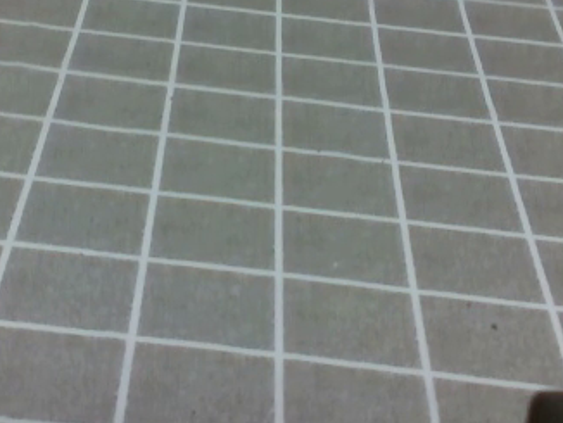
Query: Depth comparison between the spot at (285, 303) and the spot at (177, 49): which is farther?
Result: the spot at (177, 49)
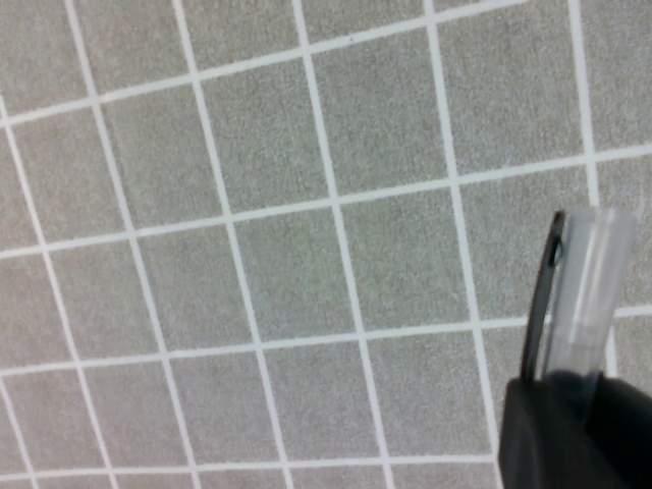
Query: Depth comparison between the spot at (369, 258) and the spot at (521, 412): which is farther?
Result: the spot at (369, 258)
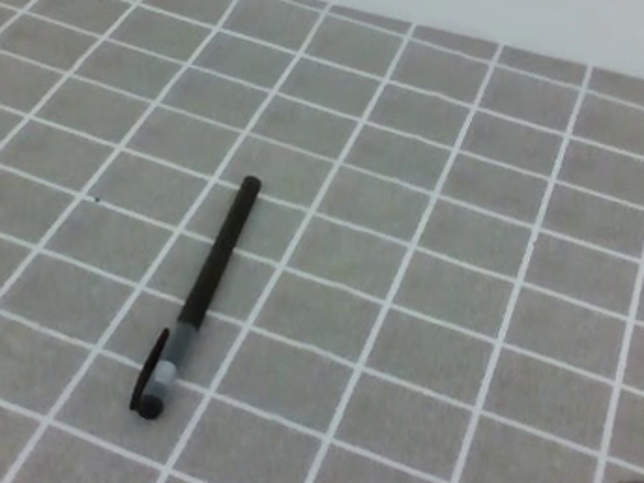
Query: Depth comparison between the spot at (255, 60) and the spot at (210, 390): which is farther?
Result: the spot at (255, 60)
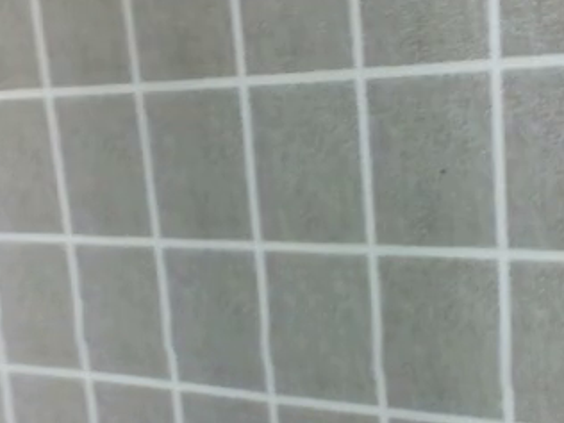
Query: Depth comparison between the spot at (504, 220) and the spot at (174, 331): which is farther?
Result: the spot at (174, 331)
